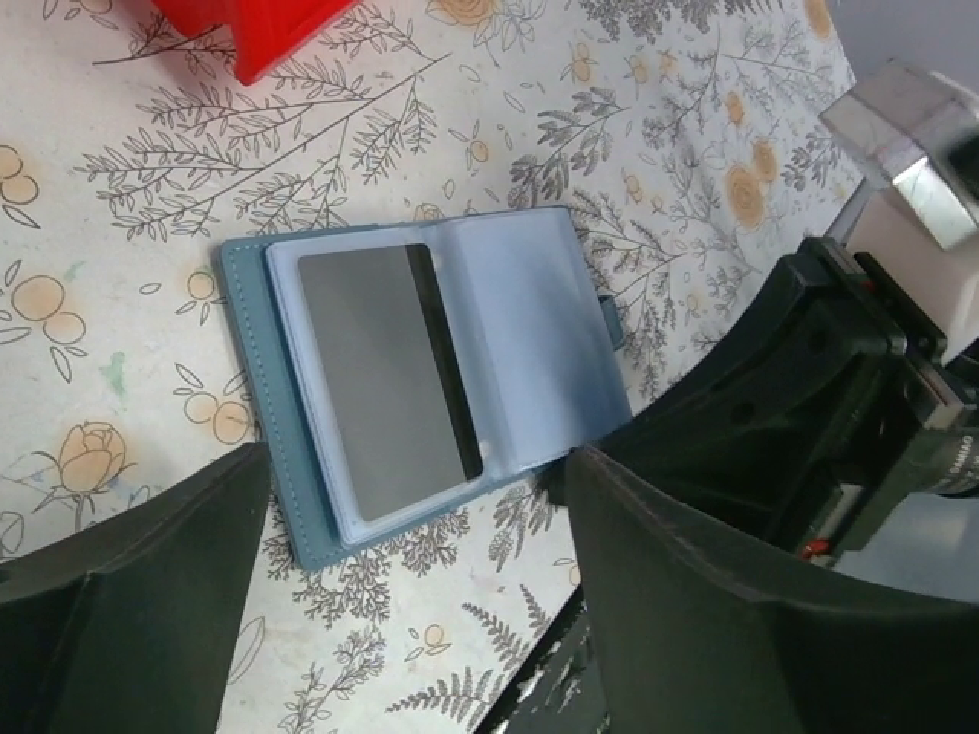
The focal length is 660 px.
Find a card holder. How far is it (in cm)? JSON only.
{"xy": [427, 332], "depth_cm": 22.9}
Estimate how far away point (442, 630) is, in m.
0.229
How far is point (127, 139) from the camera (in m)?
0.189
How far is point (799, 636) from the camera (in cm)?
5.8
